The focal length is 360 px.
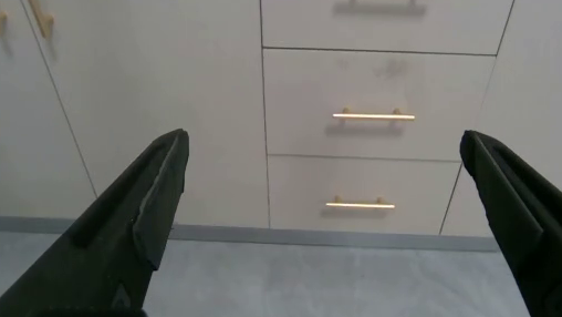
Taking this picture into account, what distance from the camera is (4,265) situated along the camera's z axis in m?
0.928

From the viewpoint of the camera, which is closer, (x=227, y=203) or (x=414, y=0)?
(x=414, y=0)

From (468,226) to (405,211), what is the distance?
0.162m

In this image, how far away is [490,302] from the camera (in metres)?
0.816

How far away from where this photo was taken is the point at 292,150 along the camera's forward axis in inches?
29.16

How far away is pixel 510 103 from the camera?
0.636 meters

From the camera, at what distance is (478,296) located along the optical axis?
0.829m

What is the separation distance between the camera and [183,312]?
0.827m

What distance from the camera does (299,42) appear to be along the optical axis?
0.608 m

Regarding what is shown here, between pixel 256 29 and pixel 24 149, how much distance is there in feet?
1.934

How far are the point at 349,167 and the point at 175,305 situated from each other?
0.497 metres

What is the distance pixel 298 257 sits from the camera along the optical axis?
0.927 metres

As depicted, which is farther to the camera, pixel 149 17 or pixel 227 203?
pixel 227 203

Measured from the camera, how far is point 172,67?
661 millimetres

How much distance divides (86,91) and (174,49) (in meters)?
0.208

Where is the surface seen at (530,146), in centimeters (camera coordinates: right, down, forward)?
(49.1, -2.3, 68.6)

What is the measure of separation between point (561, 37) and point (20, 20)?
0.908 meters

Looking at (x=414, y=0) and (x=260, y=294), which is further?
(x=260, y=294)

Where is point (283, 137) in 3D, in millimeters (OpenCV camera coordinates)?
(6, -41, 726)

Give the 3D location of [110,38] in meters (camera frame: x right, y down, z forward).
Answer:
(-0.296, -0.209, 0.640)

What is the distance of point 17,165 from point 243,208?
518mm
